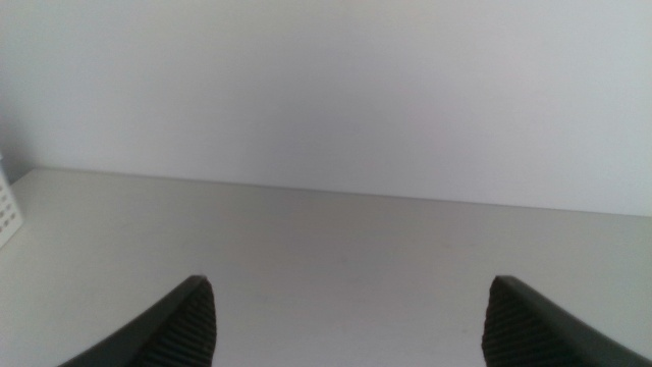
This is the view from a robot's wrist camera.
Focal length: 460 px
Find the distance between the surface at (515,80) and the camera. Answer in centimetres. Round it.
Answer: 54 centimetres
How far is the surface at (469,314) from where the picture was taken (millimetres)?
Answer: 491 millimetres
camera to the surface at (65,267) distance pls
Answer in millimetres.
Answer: 570 millimetres
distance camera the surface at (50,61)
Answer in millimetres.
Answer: 634 millimetres
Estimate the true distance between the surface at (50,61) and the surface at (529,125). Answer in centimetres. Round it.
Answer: 64 centimetres
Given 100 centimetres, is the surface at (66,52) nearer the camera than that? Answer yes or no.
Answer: Yes
